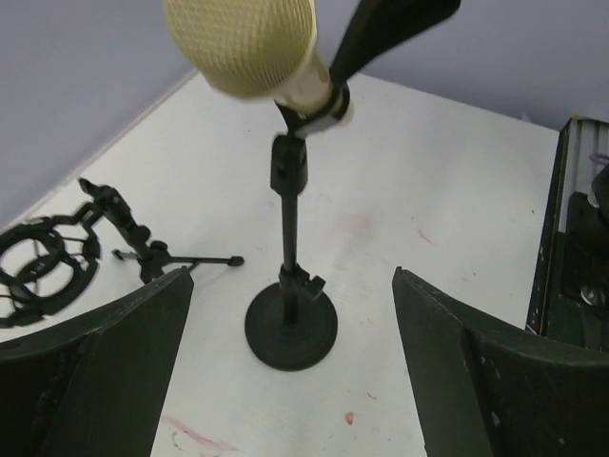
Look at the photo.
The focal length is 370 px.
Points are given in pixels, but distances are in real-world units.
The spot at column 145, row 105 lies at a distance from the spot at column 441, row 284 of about 0.621 metres.
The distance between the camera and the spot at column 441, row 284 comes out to 0.503 metres.
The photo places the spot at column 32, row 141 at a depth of 0.548 metres.
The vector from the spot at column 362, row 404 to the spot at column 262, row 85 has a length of 0.386 metres.
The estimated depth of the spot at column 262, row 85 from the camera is 0.125 metres.
